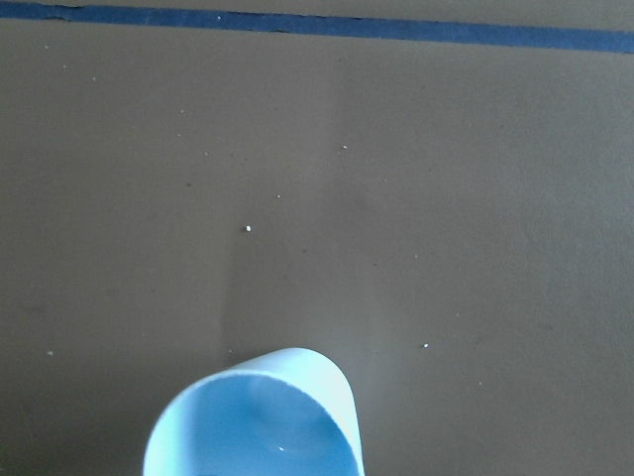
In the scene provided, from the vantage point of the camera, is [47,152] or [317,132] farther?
[47,152]

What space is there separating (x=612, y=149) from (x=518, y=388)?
0.121 meters

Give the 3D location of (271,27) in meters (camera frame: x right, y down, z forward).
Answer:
(-0.024, -0.110, 0.240)

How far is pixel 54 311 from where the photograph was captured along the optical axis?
0.256 metres

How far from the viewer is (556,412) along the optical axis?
216 millimetres

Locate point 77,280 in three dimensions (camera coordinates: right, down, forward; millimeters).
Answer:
(-134, 24, 254)

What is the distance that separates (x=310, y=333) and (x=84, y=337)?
0.416 feet

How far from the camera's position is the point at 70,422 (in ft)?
0.831

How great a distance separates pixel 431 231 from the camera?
0.743 feet

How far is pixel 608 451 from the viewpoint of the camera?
21.3 centimetres

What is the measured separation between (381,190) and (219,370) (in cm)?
12.7

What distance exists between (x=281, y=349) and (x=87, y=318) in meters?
0.112

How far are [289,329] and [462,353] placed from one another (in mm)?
86

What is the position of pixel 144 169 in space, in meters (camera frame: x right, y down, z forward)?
(-0.095, -0.037, 0.250)

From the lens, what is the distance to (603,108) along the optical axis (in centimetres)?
21.6

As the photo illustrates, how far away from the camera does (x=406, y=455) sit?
0.742ft

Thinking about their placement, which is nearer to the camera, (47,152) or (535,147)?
(535,147)

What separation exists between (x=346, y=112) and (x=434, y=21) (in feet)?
0.204

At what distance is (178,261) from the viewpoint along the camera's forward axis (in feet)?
0.806

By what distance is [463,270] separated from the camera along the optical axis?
0.224 meters
